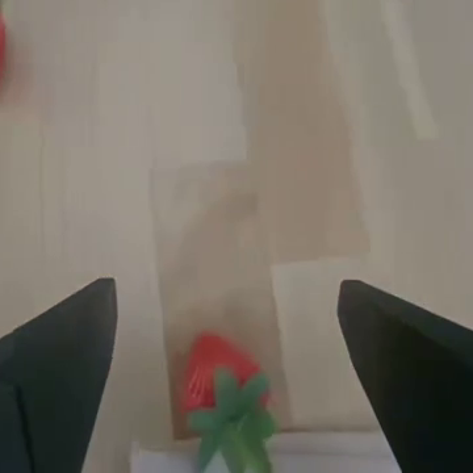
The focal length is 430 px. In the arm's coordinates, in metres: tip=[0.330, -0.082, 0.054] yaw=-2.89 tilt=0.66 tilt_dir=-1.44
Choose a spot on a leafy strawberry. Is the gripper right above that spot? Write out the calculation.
Leafy strawberry: at (214, 382)
Spot straight below the gripper: (191, 325)
Offset right in the image ≈ 0.008 m
Offset up in the image ≈ -0.022 m
Image right, in the arm's axes = (cos(yaw), sin(yaw)) = (cos(-2.89), sin(-2.89)) = (-0.969, -0.249)
Image up, in the arm's axes = (-sin(yaw), cos(yaw)) = (0.249, -0.969)
Move = offset right * image right + offset up * image up = 0.008 * (-0.969, -0.249) + (-0.022) * (0.249, -0.969) = (-0.013, 0.019) m
New position = tip + move = (0.330, -0.082) + (-0.013, 0.019) = (0.317, -0.063) m
Distance to move = sqrt((-0.013)^2 + 0.019^2) = 0.023 m
Lined up (within 0.02 m)? 0.023 >= 0.02, so no
